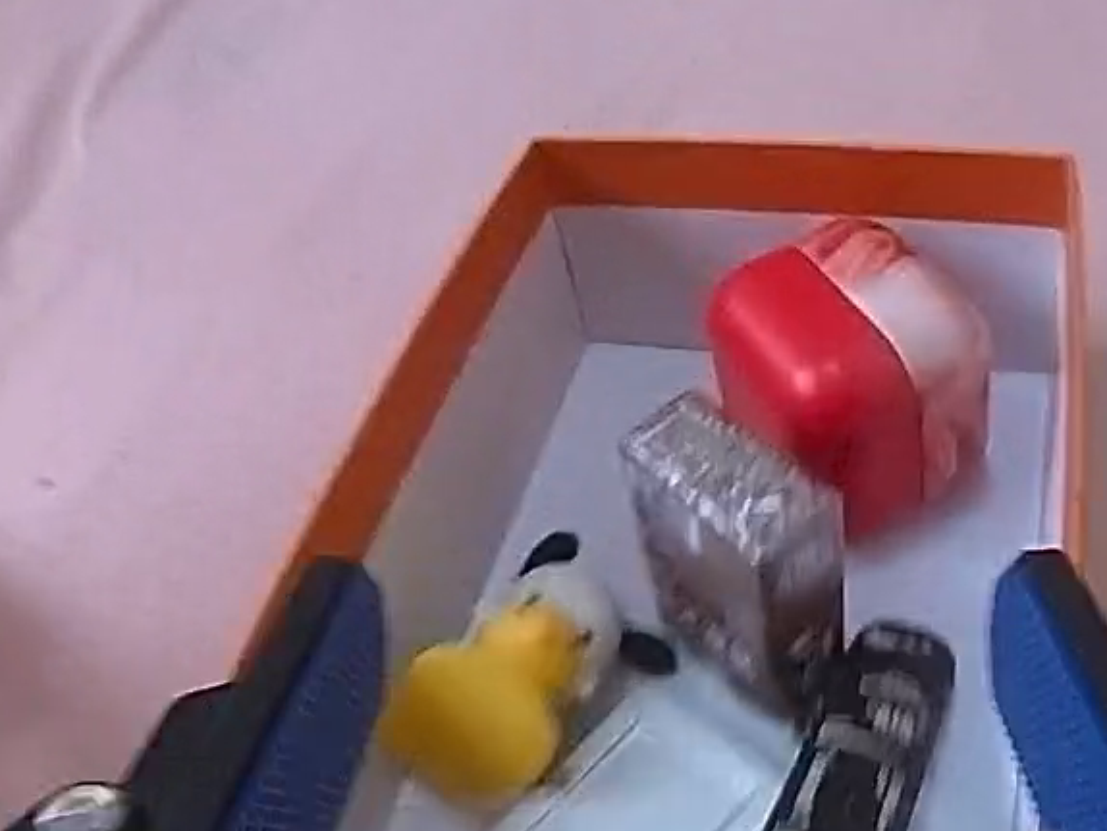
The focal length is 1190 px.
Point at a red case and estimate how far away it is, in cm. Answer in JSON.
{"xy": [843, 367], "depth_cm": 22.6}
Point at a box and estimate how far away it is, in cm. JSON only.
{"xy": [398, 425], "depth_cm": 22.4}
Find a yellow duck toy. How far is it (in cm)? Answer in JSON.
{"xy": [490, 675], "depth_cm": 19.5}
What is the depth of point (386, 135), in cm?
39.2
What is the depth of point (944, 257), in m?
0.26
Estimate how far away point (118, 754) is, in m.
0.23
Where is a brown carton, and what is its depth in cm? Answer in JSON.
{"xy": [737, 550], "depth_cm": 19.5}
